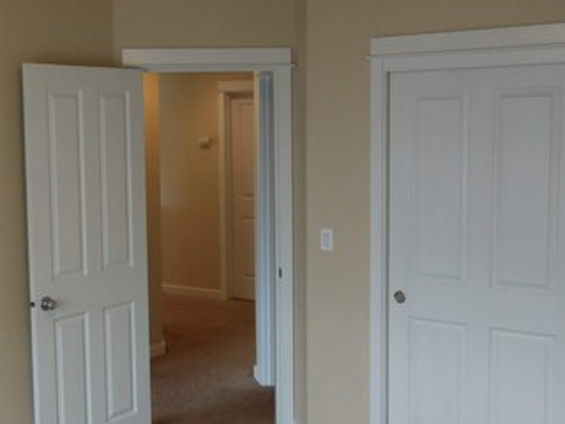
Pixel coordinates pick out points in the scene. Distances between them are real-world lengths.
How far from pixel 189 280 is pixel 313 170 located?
4413mm

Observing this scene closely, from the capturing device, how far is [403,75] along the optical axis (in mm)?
3959

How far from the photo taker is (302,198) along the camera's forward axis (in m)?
4.33

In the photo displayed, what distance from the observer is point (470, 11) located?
375 cm

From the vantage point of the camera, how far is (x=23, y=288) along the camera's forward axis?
381cm

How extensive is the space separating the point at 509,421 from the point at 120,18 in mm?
2728

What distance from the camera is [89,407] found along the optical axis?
13.2 feet

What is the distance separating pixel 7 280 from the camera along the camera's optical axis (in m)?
3.74

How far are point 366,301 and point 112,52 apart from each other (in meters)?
1.82

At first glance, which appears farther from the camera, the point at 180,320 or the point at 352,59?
the point at 180,320

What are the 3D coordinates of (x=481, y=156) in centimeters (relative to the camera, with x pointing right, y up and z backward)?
(89, 25, -382)

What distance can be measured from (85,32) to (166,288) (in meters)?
4.75

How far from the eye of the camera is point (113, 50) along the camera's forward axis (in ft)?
13.9

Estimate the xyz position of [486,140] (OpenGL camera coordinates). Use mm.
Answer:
(911, 322, -3804)

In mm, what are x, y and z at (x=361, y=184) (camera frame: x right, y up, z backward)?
(378, 134, -4069)

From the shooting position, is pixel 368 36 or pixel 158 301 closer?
pixel 368 36

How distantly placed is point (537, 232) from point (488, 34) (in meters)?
0.89

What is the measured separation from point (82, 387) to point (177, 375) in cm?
170

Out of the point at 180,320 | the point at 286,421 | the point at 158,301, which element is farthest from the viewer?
the point at 180,320

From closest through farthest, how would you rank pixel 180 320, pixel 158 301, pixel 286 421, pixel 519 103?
pixel 519 103
pixel 286 421
pixel 158 301
pixel 180 320

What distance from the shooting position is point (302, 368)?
446cm

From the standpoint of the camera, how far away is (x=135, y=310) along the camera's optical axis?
4251mm

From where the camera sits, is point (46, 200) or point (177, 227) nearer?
point (46, 200)
